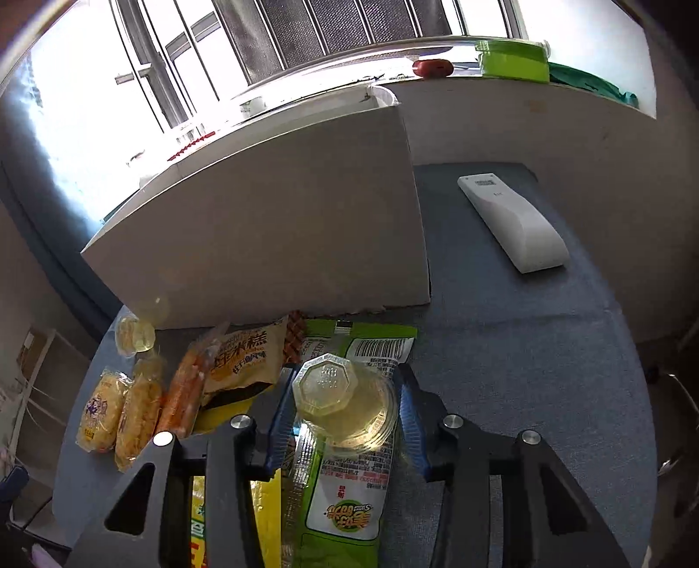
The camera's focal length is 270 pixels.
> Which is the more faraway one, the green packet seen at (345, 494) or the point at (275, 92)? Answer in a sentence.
Depth comparison of the green packet seen at (345, 494) and the point at (275, 92): the farther is the point at (275, 92).
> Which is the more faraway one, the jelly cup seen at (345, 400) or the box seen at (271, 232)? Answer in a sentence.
Depth comparison of the jelly cup seen at (345, 400) and the box seen at (271, 232): the farther is the box.
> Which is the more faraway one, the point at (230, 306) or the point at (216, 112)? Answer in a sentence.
Depth comparison of the point at (230, 306) and the point at (216, 112): the farther is the point at (216, 112).
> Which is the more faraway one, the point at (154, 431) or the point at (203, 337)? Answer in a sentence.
Depth comparison of the point at (154, 431) and the point at (203, 337): the farther is the point at (203, 337).
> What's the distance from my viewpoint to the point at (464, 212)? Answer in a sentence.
The picture puts the point at (464, 212) at a depth of 21.8 cm.
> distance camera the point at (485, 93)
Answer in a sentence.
Measured from the camera, the point at (485, 93) is 21.5 cm away.
